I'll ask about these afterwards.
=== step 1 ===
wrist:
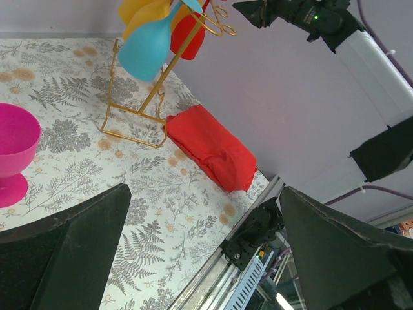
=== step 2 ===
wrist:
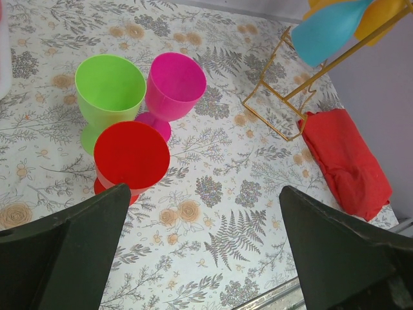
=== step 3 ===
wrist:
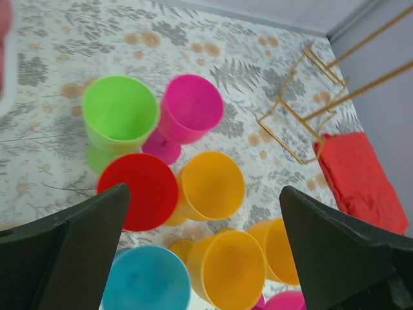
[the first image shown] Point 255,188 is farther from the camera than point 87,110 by eight inches.
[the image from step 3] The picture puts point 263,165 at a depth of twenty-two inches.
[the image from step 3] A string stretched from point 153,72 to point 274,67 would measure thirteen inches.
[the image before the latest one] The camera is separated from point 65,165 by sixteen inches.
